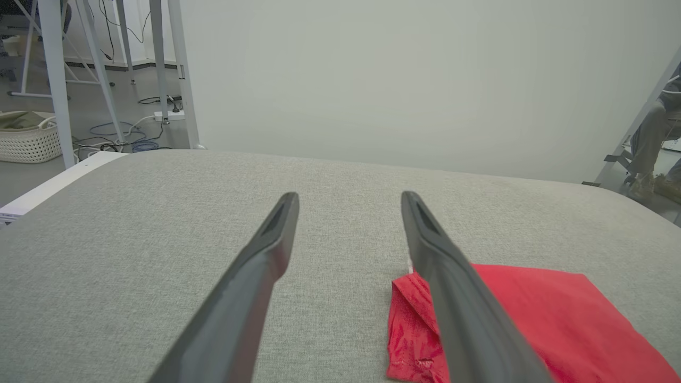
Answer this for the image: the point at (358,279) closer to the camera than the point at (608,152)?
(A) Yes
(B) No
A
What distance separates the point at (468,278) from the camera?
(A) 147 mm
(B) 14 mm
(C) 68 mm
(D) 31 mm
C
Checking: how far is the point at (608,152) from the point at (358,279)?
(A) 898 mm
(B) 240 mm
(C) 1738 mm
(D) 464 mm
A
